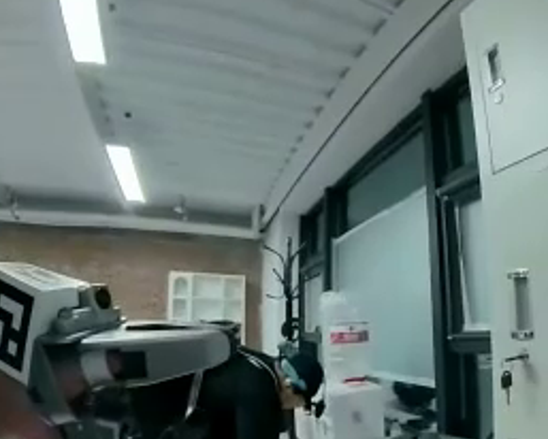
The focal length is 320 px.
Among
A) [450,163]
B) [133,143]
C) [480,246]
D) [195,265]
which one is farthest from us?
[195,265]

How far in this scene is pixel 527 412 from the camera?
0.302 meters

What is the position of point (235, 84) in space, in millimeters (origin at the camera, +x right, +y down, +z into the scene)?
(-317, -983, 2483)

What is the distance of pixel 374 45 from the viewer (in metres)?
1.886

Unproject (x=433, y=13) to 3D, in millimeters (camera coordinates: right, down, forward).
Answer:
(681, -1061, 1371)

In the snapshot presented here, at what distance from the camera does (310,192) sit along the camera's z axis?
11.512ft

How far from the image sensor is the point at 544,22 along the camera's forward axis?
0.368 meters

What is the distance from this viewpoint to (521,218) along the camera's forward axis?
377 millimetres

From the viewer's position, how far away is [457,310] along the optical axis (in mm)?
1336

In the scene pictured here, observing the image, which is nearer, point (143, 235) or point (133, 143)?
point (133, 143)

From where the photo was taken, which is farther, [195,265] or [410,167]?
[195,265]

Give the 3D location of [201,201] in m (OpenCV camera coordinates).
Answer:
(-0.940, -0.238, 4.513)

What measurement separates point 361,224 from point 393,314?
0.878m

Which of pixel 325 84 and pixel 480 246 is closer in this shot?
pixel 480 246

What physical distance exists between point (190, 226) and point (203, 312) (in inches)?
43.82

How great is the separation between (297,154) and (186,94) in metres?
1.133

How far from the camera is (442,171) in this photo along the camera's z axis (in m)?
1.602

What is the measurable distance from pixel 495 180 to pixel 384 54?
1.634 metres

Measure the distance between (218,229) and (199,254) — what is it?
422 mm

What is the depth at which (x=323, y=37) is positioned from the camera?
1966mm

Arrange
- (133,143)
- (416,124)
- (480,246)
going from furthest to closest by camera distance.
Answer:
1. (133,143)
2. (416,124)
3. (480,246)

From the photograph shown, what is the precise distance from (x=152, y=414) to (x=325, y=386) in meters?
1.392

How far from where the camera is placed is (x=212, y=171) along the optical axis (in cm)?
381.0
